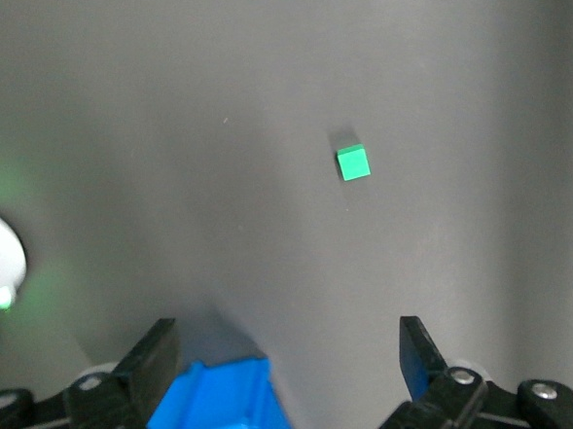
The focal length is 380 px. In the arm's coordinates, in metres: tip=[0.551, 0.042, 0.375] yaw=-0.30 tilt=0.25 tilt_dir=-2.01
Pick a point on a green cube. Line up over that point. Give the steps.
Green cube: pixel (351, 157)
Where the gripper would land: (315, 154)
Error right in the picture ~ 0.049 m
Error up in the picture ~ -0.003 m
Picture right, in the arm's axes = (cos(yaw), sin(yaw)) = (cos(-0.30), sin(-0.30)) = (0.955, -0.296)
Picture up, in the arm's axes = (-sin(yaw), cos(yaw)) = (0.296, 0.955)
Move = error right * picture right + error up * picture up = 0.049 * (0.955, -0.296) + (-0.003) * (0.296, 0.955) = (0.046, -0.017) m
Goal = tip + move = (0.551, 0.042) + (0.046, -0.017) = (0.597, 0.025) m
Length of the move = sqrt(0.046**2 + (-0.017)**2) = 0.049 m
Already lined up (within 0.02 m)? 0.049 >= 0.02, so no
